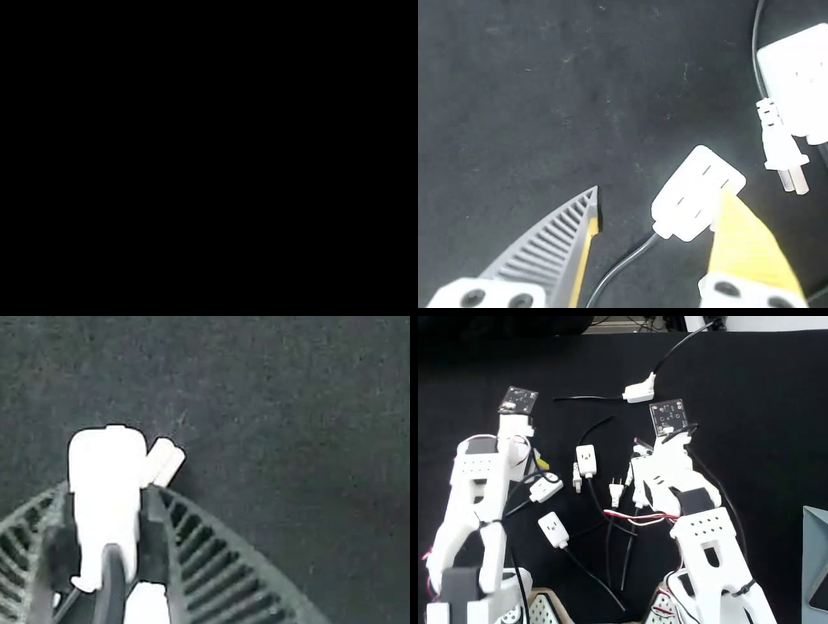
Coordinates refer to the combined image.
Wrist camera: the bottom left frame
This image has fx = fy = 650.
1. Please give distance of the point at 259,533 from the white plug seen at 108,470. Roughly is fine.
About 0.09 metres.
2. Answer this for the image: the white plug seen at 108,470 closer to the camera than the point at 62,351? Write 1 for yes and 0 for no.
1
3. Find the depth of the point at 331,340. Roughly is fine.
It's roughly 0.23 metres from the lens.
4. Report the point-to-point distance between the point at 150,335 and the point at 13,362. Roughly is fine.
Around 0.05 metres, point to point.
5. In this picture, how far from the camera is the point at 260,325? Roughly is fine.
It's about 0.23 metres away.
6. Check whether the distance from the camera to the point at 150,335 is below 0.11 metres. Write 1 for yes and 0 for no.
0
